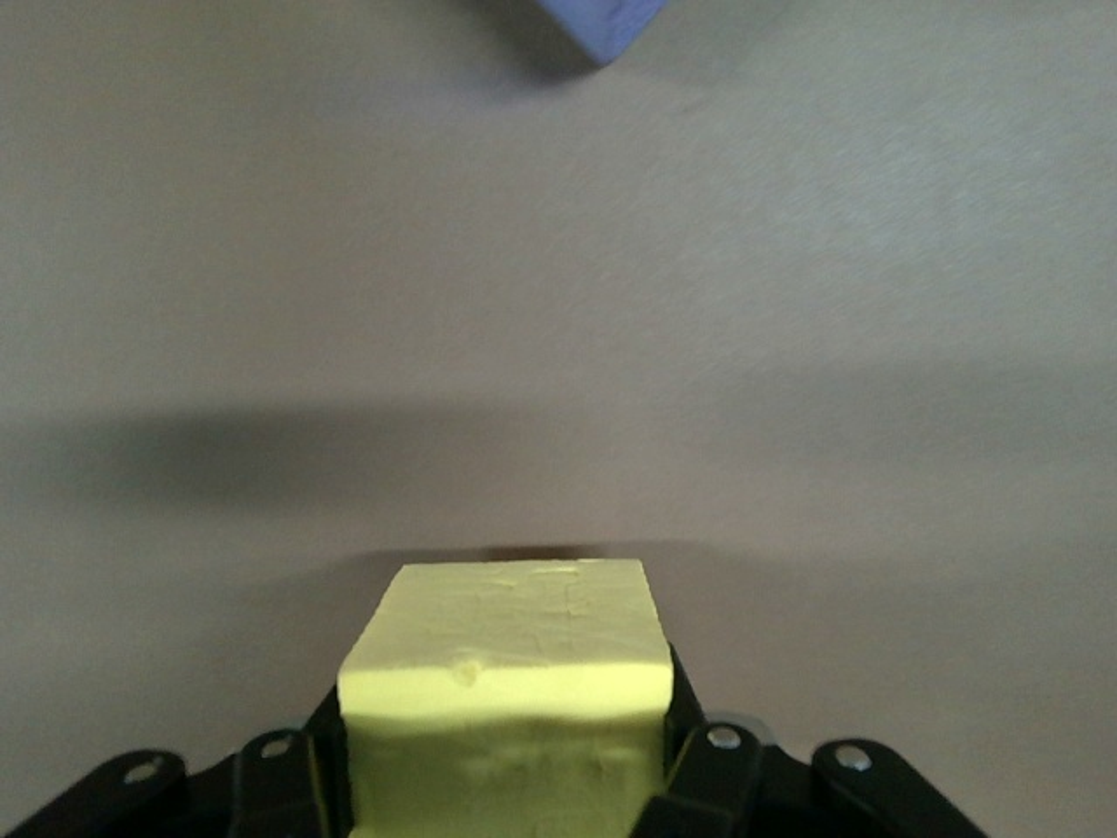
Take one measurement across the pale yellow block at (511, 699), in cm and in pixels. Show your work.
Actual size ≈ 6.1 cm
Edge pixels: (341, 699), (669, 699)
Size in the image = 669 − 341 = 328 px
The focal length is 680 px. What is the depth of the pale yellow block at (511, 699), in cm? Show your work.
Distance from the camera = focal length × actual size ÷ size in the image = 680 × 6.1 ÷ 328 = 12.6 cm
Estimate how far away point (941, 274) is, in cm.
19.2
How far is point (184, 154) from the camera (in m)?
0.19
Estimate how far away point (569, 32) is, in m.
0.18
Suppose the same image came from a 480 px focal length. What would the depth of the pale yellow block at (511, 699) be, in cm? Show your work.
Distance from the camera = focal length × actual size ÷ size in the image = 480 × 6.1 ÷ 328 = 8.9 cm
